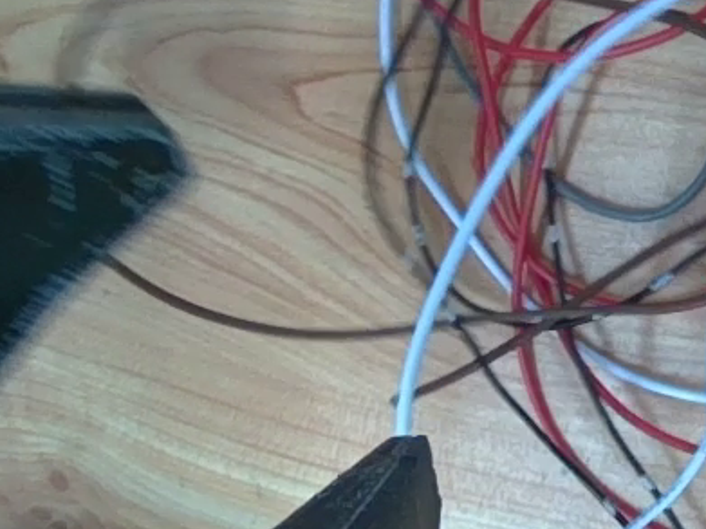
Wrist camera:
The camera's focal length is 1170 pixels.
closer to viewer pixel (37, 107) vs pixel (658, 468) - Pixel (37, 107)
closest between pixel (264, 472) and pixel (611, 18) - Pixel (611, 18)
est. distance pixel (221, 26) to pixel (611, 18) - 81 millimeters
pixel (356, 324) z-depth - 236 millimeters
pixel (221, 26) distance to camera - 240 millimeters
pixel (172, 488) z distance from camera - 266 millimeters
